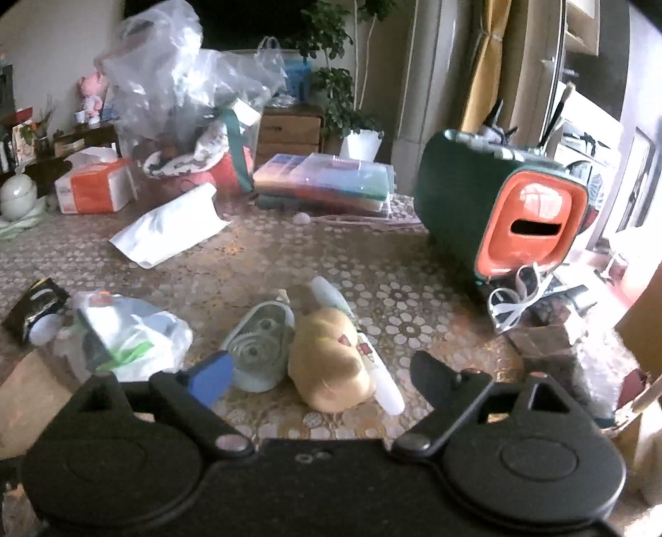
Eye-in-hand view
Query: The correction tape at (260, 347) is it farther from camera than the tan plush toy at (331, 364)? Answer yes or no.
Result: Yes.
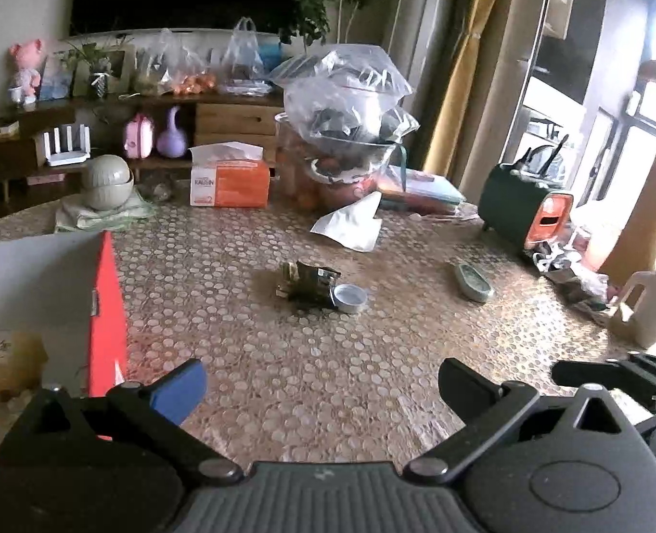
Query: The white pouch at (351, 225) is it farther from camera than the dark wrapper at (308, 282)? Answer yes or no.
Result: Yes.
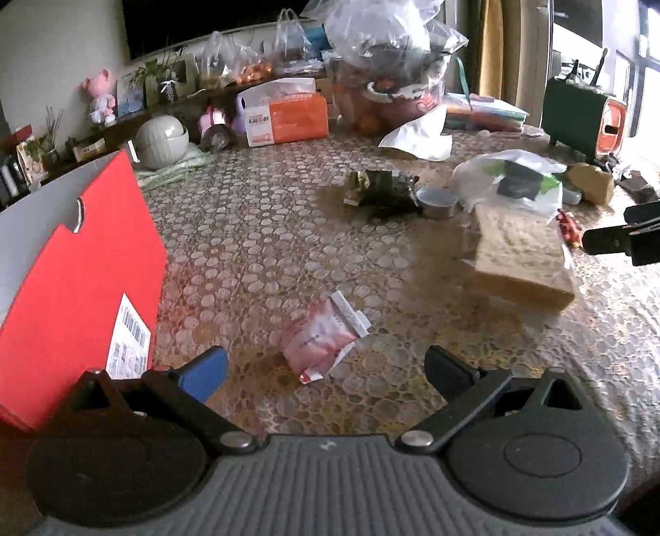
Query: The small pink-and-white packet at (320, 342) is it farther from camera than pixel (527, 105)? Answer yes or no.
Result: No.
